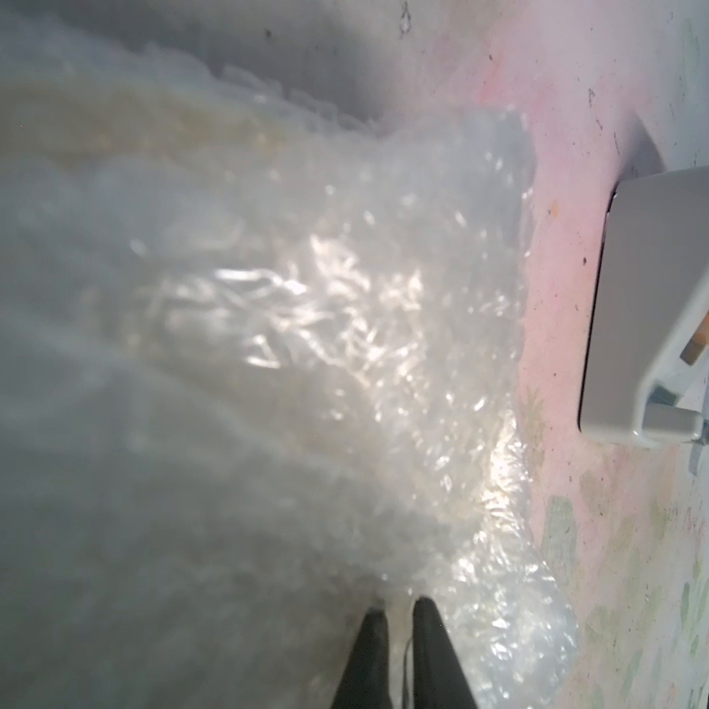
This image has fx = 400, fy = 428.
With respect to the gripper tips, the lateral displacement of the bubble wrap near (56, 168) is 5.1 cm to the left.
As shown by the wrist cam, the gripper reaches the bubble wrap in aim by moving up.
